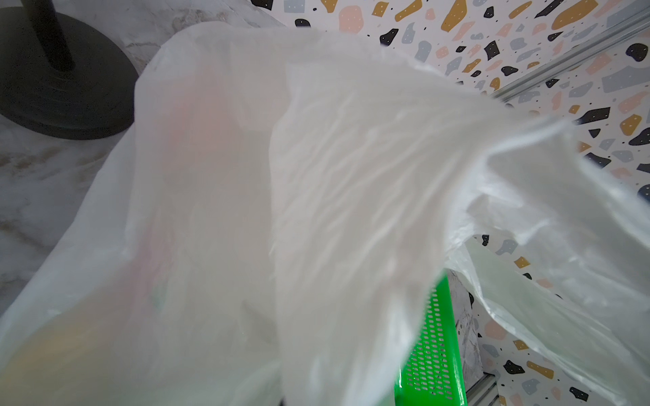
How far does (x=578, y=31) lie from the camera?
0.505m

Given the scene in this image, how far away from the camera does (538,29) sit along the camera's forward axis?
0.497 metres

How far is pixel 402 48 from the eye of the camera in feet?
1.681

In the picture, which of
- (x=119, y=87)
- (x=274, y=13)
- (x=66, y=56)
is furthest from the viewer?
(x=274, y=13)

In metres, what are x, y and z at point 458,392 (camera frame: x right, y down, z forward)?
(0.190, 0.233, 0.315)

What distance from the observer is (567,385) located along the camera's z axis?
1.719 ft

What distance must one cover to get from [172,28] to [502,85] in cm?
78.9

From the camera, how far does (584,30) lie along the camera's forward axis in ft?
1.660

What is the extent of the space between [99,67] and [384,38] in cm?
48.5

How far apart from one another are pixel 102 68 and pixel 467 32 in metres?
0.632

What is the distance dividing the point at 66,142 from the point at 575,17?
87.0 centimetres

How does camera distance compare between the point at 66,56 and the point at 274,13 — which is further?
the point at 274,13

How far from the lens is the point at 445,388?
1.064 feet

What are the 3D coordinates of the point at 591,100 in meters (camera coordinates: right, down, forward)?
(0.644, -0.250, 0.546)

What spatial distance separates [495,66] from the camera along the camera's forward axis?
0.579 metres

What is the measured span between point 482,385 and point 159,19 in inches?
36.74

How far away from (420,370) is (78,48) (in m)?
0.551

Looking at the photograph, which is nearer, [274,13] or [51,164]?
[51,164]

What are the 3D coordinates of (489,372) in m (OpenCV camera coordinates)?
(0.468, 0.417, 0.634)

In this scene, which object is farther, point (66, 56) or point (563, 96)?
point (563, 96)

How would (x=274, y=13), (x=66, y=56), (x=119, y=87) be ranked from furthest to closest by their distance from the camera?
1. (x=274, y=13)
2. (x=119, y=87)
3. (x=66, y=56)

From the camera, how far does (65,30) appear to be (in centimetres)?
21.8

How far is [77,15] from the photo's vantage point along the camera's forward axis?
0.239 metres
